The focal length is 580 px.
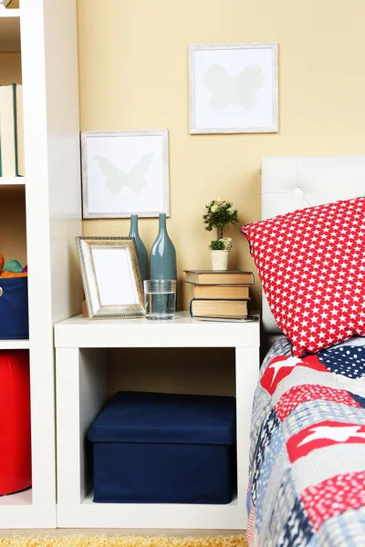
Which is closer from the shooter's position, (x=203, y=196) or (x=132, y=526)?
(x=132, y=526)

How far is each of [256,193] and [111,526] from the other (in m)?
1.19

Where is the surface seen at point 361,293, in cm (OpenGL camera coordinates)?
(43, -5, -139)

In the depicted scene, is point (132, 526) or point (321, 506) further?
point (132, 526)

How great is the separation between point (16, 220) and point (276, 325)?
3.33 ft

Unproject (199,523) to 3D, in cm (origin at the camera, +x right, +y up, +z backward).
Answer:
(5, -71, -164)

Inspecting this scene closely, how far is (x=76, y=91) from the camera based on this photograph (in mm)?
2055

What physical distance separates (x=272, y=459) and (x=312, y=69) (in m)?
1.54

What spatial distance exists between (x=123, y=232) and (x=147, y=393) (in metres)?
0.58

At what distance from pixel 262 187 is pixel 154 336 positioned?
2.14ft

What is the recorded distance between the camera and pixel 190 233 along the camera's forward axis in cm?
210

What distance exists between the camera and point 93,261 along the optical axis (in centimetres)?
183

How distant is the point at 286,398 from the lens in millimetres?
1076

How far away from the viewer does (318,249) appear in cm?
147

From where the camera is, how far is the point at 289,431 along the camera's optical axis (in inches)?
36.9

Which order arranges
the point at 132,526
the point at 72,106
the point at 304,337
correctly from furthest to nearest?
the point at 72,106, the point at 132,526, the point at 304,337

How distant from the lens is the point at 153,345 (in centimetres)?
165

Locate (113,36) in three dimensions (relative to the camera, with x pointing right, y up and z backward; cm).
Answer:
(-25, 86, -210)

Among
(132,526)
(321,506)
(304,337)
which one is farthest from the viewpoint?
(132,526)

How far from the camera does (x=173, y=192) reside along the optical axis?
2.10 meters

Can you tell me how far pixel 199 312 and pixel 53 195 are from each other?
22.0 inches

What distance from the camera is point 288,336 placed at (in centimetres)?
142
